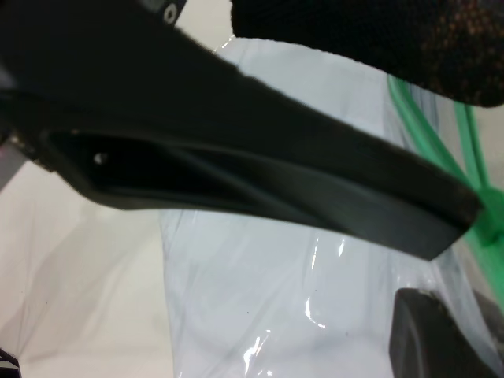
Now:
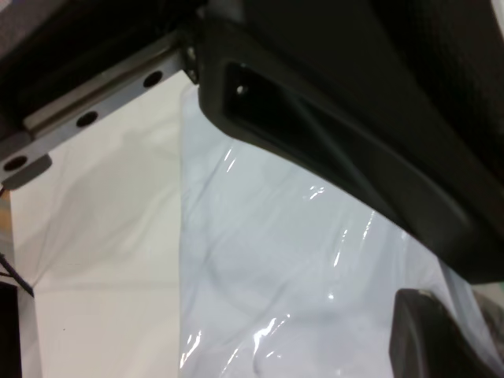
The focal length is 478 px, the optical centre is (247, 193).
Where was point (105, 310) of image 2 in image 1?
[83, 356]
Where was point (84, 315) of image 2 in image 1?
[65, 366]
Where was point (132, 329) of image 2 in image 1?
[108, 367]
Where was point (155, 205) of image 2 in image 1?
[113, 247]
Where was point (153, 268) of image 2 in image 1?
[119, 306]
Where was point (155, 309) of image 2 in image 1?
[125, 343]
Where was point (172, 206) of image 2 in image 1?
[128, 244]
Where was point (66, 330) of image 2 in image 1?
out of view
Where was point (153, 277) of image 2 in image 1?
[119, 314]
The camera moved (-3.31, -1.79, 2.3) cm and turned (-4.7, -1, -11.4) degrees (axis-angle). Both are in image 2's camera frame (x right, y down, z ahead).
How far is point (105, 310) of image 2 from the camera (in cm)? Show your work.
Match in image 1: (83, 356)
Lens distortion: small
Corrected for the turn = (83, 356) rotated by (4.7, 1, 11.4) degrees = (71, 279)
Disparity in x = 71 - 105 = -34 px
Pixels from centre = 71 - 247 = -176 px
Depth = (focal length · move right - pixels from centre · move ahead) / disparity = (478 · (-3.31) - (-176) · 2.3) / (-34) = (-1582.18 - (-404.8)) / (-34) = -1177.38 / (-34) = 34.6 cm
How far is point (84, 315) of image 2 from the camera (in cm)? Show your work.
Match in image 1: (65, 366)
Lens distortion: small
Corrected for the turn = (65, 366) rotated by (4.7, 1, 11.4) degrees = (53, 285)
Disparity in x = 53 - 84 = -31 px
Pixels from centre = 53 - 247 = -194 px
Depth = (focal length · move right - pixels from centre · move ahead) / disparity = (478 · (-3.31) - (-194) · 2.3) / (-31) = (-1582.18 - (-446.2)) / (-31) = -1135.98 / (-31) = 36.6 cm
